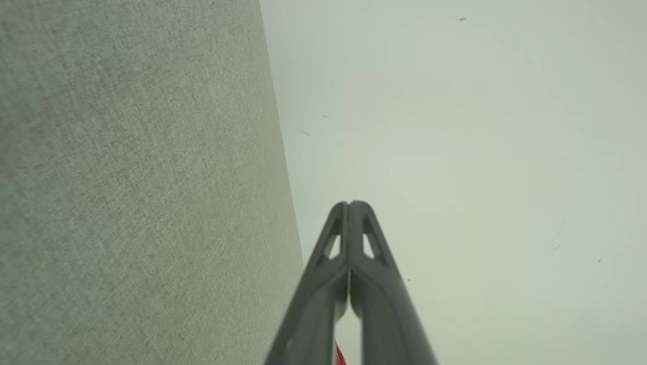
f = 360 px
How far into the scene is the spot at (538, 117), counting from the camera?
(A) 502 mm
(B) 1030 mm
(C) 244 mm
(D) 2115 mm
A
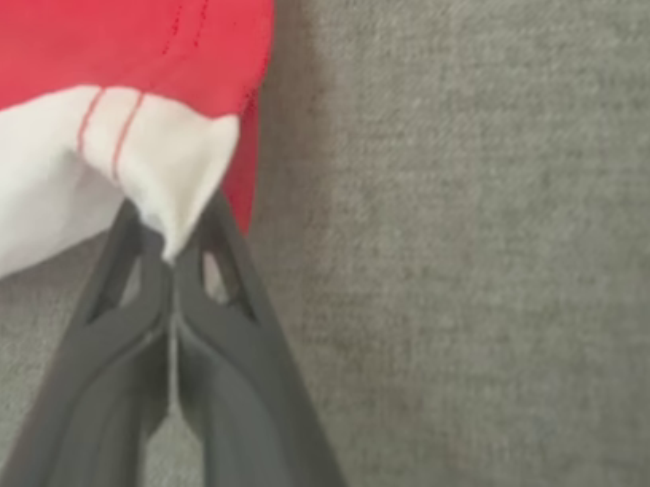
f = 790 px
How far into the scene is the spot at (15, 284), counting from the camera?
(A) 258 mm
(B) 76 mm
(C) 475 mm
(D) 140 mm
D
